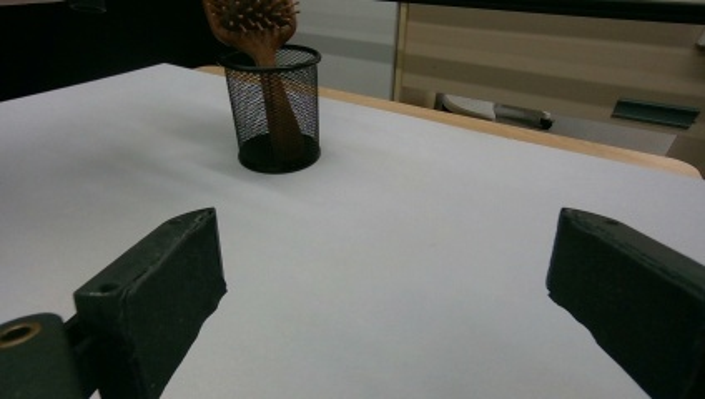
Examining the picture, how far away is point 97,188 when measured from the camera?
1.028 feet

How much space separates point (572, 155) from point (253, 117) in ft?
1.073

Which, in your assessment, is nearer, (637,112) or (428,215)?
(428,215)

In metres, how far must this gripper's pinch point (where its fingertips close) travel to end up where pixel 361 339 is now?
0.108

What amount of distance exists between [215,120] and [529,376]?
414 mm

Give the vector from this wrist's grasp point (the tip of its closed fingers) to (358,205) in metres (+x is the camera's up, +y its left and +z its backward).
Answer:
(0.001, 0.003, -0.188)

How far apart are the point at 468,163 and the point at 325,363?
25.1 centimetres

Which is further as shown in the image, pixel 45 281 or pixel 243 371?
pixel 45 281

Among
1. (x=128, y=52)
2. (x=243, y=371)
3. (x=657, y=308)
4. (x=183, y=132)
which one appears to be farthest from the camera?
(x=128, y=52)

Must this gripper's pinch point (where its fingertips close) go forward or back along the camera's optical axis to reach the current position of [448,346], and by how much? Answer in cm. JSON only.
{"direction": "forward", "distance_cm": 7.9}

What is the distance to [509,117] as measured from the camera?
6.578ft

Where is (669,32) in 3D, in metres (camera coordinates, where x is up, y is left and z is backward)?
(0.486, -0.924, -1.048)

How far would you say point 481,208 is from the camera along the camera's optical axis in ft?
0.981

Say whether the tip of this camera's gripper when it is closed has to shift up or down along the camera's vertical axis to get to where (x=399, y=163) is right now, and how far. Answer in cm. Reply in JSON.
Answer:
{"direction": "up", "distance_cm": 4.2}

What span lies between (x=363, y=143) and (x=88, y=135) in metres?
0.307

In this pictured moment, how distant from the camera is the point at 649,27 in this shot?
1.065m

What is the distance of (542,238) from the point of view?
26.8cm

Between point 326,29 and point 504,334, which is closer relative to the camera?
point 504,334

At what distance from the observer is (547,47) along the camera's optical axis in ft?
4.020

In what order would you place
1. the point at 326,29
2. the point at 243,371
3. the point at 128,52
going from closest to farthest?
the point at 243,371, the point at 128,52, the point at 326,29

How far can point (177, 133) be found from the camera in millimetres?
410

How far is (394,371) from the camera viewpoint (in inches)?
7.06

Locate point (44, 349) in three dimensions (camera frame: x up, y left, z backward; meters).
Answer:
(-0.021, 0.043, -0.050)

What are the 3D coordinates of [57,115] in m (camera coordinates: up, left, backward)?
(0.104, 0.368, -0.448)

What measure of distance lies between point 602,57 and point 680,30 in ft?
0.605

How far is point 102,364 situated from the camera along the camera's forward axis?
0.058 m

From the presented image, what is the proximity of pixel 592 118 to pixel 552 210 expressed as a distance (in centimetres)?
123.0
